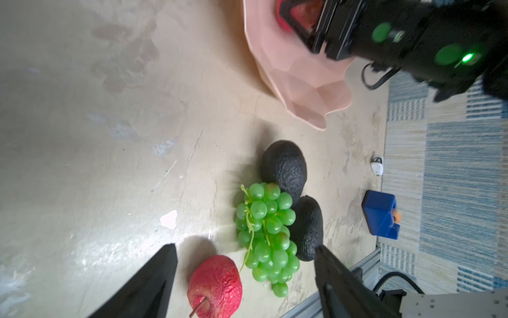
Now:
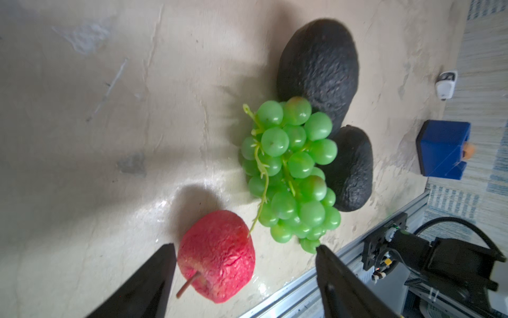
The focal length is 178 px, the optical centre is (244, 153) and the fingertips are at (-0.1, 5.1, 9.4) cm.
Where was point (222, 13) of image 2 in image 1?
[232, 130]
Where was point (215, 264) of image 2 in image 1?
[219, 291]
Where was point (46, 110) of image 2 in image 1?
[133, 186]
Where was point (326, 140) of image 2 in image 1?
[289, 209]
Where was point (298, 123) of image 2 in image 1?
[273, 198]
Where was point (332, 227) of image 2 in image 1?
[294, 271]
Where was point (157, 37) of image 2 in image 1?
[196, 144]
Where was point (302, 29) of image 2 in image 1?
[275, 144]
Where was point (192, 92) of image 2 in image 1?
[210, 174]
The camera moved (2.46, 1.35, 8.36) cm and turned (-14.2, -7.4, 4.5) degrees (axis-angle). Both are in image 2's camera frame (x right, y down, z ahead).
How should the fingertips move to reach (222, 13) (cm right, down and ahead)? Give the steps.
In image 1: (232, 130)
Lens distortion: small, but non-square pixels can throw off triangulation
Depth: about 12.9 cm
Right of the camera: about -1.5 cm
Down from the camera: about -9.5 cm
Offset = (right, down, depth) - fingertips = (-1.5, -9.5, 12.9) - (-0.1, 5.1, 9.4) = (-1.4, -14.6, 3.5) cm
Between the fingers? no
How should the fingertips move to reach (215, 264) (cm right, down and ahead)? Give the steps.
In image 1: (219, 291)
Lens distortion: small
Without the rotation = (219, 291) rotated by (14.2, 7.4, -4.5) degrees = (252, 231)
Parallax in x = 252 - 215 = 37 px
Pixels from centre = 252 - 244 = 8 px
Depth = (focal length * move right - pixels from centre * move ahead) / parallax = (178 * 2.46 - 8 * 8.36) / 37 = (437.88 - 66.88) / 37 = 371 / 37 = 10.0 cm
Right of the camera: about -1.6 cm
Down from the camera: about 5.8 cm
Offset = (right, down, depth) - fingertips = (-1.6, 5.8, 10.0) - (-0.1, 5.1, 9.4) = (-1.5, 0.7, 0.6) cm
Between the fingers? yes
